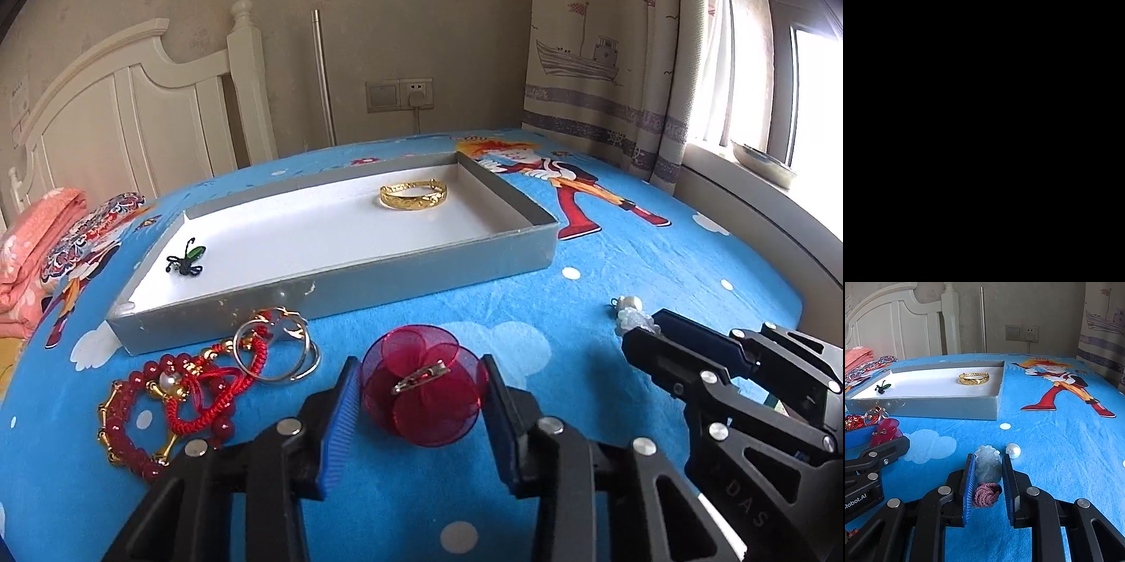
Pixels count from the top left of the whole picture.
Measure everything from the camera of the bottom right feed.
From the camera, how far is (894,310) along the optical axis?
32.78 inches

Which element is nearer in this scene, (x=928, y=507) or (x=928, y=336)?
(x=928, y=507)

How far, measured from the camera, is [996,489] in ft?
0.337

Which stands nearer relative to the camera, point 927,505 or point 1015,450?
point 927,505

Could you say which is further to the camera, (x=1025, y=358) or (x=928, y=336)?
(x=928, y=336)

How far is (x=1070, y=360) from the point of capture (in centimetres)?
49.0

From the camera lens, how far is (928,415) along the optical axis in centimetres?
21.5

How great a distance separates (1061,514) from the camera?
6.2 centimetres

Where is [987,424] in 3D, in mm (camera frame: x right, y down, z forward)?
(3, 3, 199)

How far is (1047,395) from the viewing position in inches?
10.20

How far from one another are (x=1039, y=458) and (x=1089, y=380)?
29.1 centimetres

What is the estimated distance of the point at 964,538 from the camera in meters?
0.090

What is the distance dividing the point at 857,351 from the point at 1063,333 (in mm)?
1444

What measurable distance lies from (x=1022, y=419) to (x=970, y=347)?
82.9 cm

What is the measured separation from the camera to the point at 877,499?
0.080 m

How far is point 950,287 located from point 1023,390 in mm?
833

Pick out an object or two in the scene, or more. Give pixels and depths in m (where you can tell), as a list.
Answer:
- blue cartoon sheet (1080,445): 0.155 m
- white headboard (901,322): 0.877 m
- pearl (1013,450)
- pale jade pendant (987,466): 0.112 m

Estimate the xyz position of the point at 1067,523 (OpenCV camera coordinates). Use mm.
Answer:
(38, 47, 59)
